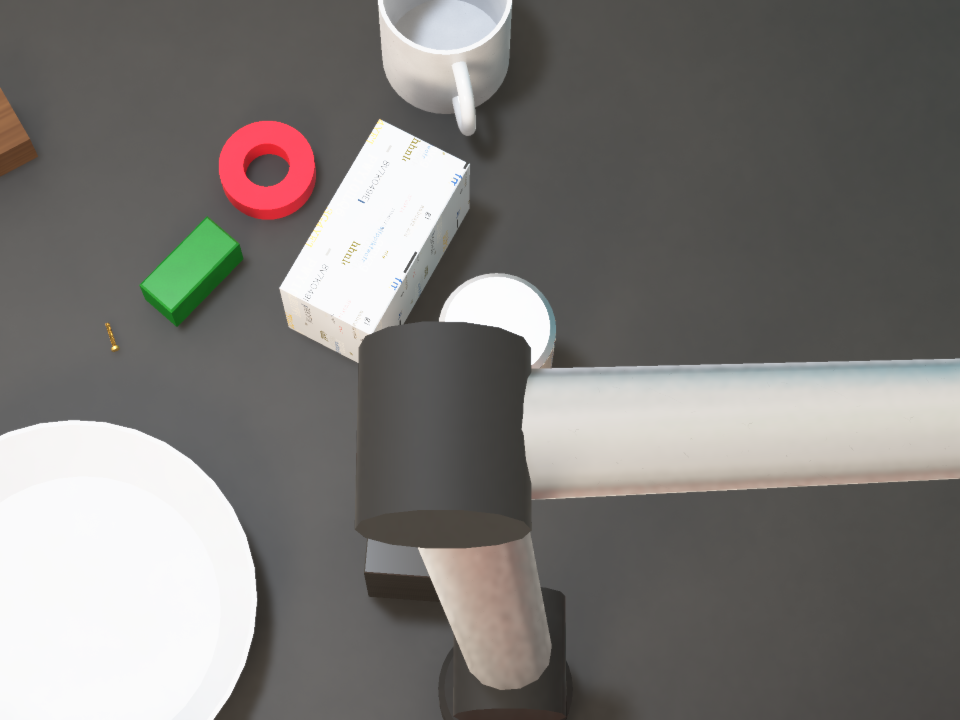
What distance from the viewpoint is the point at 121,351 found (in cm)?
149.6

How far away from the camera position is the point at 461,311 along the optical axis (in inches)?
54.76

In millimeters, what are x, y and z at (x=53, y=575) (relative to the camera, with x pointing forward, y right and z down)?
(1447, -278, 141)

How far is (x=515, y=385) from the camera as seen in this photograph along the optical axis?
2.664 feet

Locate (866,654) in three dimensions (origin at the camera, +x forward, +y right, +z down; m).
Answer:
(1.440, 0.251, 0.191)

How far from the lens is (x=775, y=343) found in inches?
59.14

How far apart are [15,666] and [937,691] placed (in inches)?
23.43

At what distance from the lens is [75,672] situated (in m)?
1.428

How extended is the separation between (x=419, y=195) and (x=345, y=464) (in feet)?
0.611

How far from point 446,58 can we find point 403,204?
0.341ft

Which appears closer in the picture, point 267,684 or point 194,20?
point 267,684

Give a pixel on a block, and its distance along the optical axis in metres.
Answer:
(191, 271), 1.479 metres

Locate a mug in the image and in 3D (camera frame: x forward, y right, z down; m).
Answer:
(446, 70), at (1.481, -0.022, -0.193)

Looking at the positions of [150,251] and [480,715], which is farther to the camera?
[150,251]

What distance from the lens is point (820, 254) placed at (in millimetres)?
1521

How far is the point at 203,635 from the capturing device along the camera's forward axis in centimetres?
143.6

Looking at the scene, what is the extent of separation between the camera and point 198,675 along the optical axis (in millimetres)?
1428

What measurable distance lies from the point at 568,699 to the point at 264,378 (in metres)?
0.300
